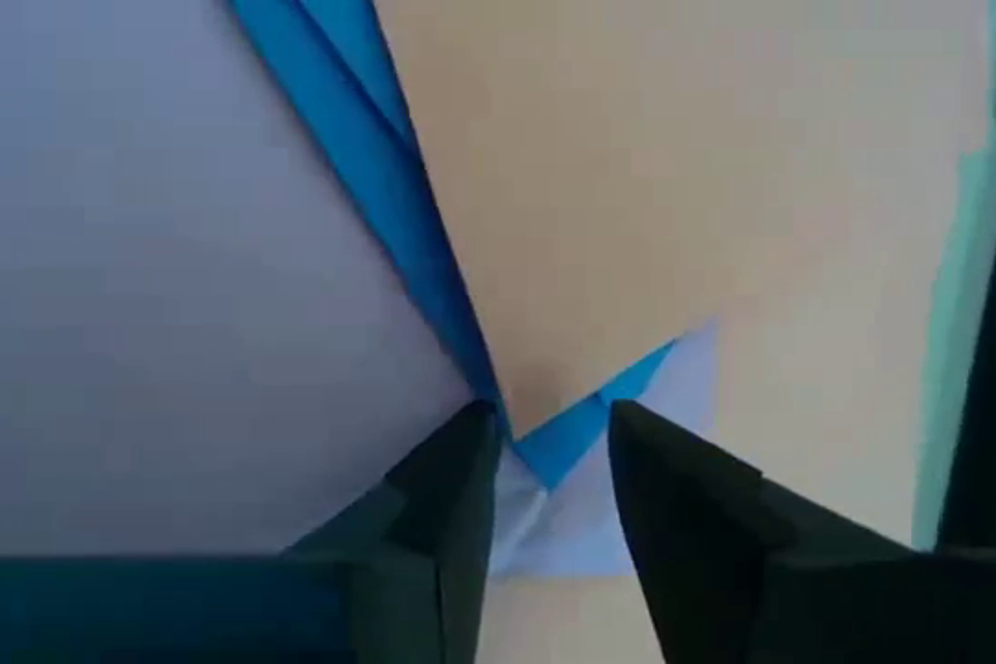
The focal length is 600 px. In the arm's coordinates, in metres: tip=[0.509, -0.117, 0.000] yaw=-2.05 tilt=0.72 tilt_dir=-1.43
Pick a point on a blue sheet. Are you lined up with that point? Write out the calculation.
Blue sheet: at (316, 35)
Where the gripper would land if lowered vertically: (554, 433)
Gap right in the image ≈ -0.047 m
Gap up in the image ≈ 0.057 m
Image right, in the arm's axes = (cos(yaw), sin(yaw)) = (cos(-2.05), sin(-2.05)) = (-0.461, -0.887)
Image up, in the arm's axes = (-sin(yaw), cos(yaw)) = (0.887, -0.461)
Move = gap right × image right + gap up × image up = -0.047 × (-0.461, -0.887) + 0.057 × (0.887, -0.461) = (0.072, 0.015) m
New position = tip + move = (0.509, -0.117) + (0.072, 0.015) = (0.581, -0.102) m
Distance to move = √(0.072² + 0.015²) = 0.074 m
Lined up (within 0.02 m)? 0.074 ≥ 0.02, so no
